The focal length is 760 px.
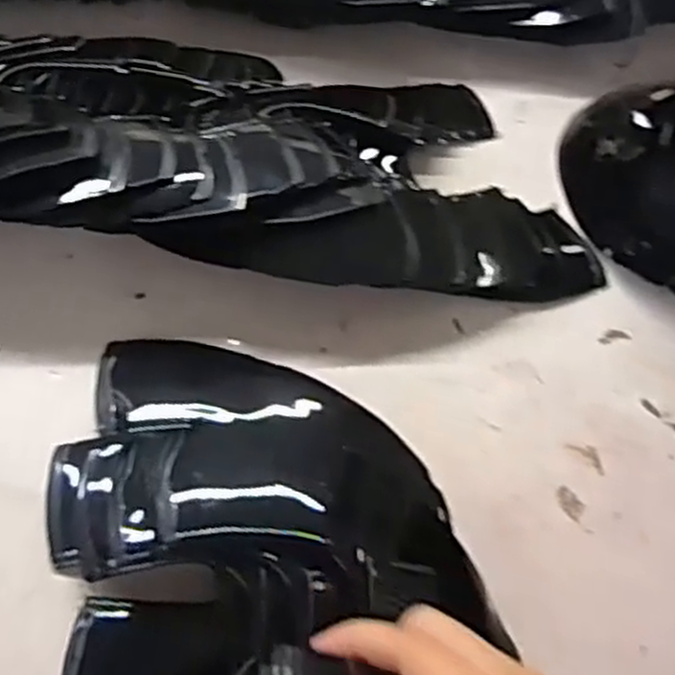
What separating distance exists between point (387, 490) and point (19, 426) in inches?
7.55

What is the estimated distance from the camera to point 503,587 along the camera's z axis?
41.3cm

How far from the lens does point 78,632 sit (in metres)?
0.361

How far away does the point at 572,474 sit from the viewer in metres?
0.448

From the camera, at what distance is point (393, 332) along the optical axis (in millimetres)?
462

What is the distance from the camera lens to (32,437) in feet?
1.285

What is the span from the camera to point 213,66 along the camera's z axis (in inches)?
18.49

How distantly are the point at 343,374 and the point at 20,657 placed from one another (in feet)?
0.682

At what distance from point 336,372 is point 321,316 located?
0.034m

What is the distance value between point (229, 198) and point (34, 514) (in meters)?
0.185

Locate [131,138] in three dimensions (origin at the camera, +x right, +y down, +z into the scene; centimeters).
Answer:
(-10.9, -10.6, 38.5)

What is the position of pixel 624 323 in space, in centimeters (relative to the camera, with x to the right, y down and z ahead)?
(16.1, -1.6, 49.8)

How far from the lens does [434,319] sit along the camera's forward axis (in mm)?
474

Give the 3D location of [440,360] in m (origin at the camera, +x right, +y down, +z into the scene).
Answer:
(0.053, 0.007, 0.460)

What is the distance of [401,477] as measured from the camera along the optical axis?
0.428 m

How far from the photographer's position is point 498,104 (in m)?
0.565
